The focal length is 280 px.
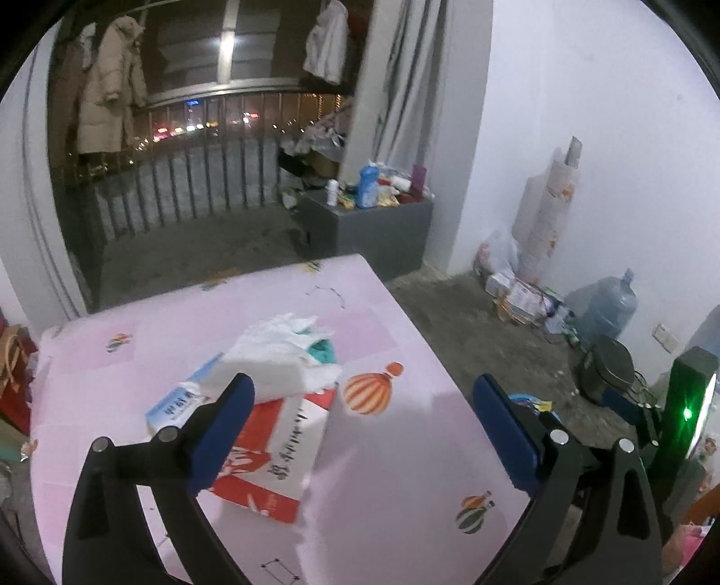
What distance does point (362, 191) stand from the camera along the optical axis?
1.03 m

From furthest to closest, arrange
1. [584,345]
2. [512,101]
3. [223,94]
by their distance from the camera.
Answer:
[223,94]
[584,345]
[512,101]

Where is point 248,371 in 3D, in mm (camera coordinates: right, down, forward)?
(-102, 63, 234)

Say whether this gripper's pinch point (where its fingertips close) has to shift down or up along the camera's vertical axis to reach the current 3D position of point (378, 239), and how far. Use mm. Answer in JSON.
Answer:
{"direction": "up", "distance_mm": 309}

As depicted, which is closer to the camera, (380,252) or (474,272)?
(380,252)

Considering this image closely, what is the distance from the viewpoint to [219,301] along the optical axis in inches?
16.92

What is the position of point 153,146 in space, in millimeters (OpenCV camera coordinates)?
(-1584, -1204, 1411)

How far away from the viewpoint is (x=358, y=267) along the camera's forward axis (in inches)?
21.59

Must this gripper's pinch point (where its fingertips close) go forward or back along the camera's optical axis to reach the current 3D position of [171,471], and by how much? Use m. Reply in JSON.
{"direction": "back", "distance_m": 0.083}

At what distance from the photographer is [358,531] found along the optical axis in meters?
0.20

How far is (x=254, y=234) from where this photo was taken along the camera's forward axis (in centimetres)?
174.2

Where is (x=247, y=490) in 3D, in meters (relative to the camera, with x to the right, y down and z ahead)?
(-0.104, 0.176, 0.199)

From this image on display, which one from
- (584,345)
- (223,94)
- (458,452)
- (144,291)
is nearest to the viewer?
(458,452)

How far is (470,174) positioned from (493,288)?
0.60 m

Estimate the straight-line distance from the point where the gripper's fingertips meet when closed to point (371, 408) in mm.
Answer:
203

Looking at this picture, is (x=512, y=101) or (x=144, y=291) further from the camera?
(x=144, y=291)

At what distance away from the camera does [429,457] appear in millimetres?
264

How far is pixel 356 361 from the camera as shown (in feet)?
1.20

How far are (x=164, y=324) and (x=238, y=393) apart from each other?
15.59 inches

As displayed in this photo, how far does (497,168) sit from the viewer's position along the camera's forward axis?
45.96 inches

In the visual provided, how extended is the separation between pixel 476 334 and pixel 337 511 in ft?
3.48

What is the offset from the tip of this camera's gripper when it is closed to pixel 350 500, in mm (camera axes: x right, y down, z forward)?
(-8, 160, 92)

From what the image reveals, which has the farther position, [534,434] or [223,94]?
[223,94]

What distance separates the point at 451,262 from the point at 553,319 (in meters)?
0.63

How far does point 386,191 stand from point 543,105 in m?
1.16

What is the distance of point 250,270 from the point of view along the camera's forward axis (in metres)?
1.40

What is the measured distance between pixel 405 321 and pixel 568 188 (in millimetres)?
1300
